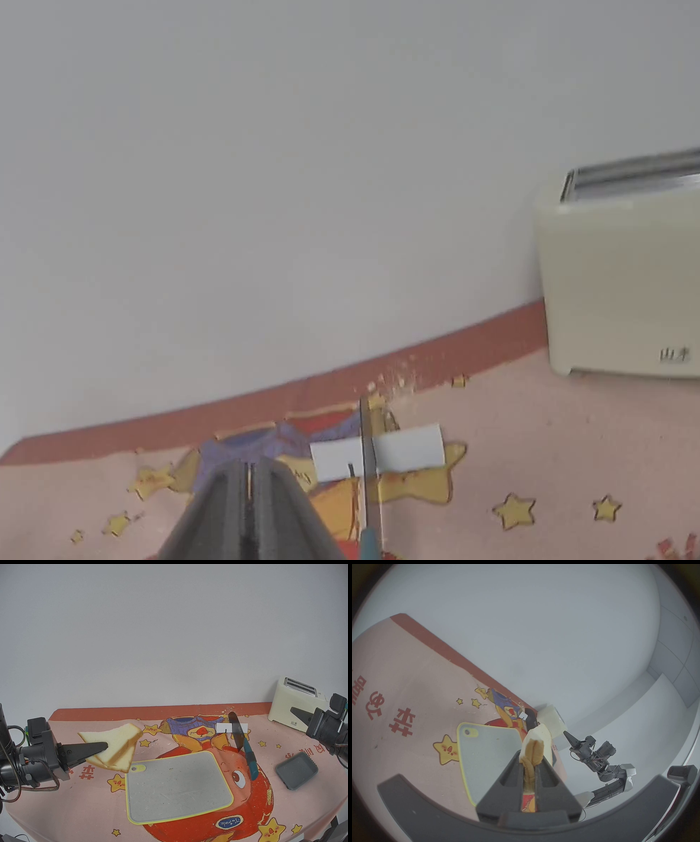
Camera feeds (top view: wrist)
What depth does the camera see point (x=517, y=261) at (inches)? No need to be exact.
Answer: approx. 18 in
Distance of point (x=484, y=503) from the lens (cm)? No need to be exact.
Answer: approx. 25 cm
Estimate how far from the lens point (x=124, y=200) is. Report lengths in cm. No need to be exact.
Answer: approx. 41 cm
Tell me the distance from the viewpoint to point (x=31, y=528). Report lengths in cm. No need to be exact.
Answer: approx. 30 cm
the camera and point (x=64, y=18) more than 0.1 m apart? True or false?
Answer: true
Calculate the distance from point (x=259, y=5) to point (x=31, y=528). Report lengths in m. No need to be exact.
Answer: approx. 0.71 m
